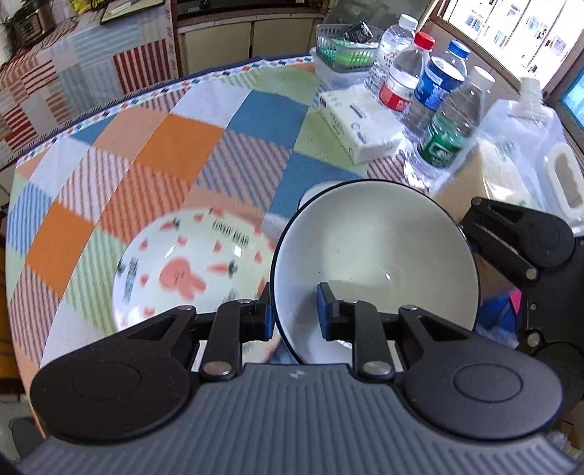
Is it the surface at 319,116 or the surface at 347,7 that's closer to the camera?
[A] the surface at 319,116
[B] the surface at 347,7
[A]
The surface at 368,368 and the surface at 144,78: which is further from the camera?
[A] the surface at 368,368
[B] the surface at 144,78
[B]
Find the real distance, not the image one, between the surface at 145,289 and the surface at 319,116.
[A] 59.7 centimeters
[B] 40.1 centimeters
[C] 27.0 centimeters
[B]
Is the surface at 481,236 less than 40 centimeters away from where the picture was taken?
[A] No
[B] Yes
[B]
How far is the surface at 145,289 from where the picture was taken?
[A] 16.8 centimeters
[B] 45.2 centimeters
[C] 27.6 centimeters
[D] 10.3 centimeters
[C]
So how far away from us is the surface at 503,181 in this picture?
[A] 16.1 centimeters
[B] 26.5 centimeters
[B]
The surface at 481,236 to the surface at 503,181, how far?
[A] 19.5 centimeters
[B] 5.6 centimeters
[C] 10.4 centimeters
[A]
